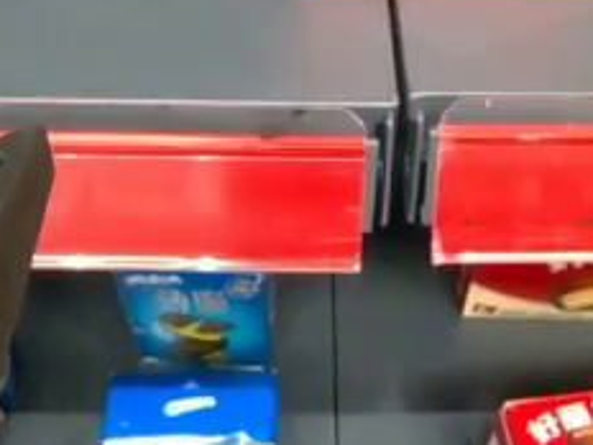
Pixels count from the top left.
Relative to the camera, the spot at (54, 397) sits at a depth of 60.5 cm.
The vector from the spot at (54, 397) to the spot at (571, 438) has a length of 34.7 cm.
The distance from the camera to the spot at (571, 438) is 48.5 cm.
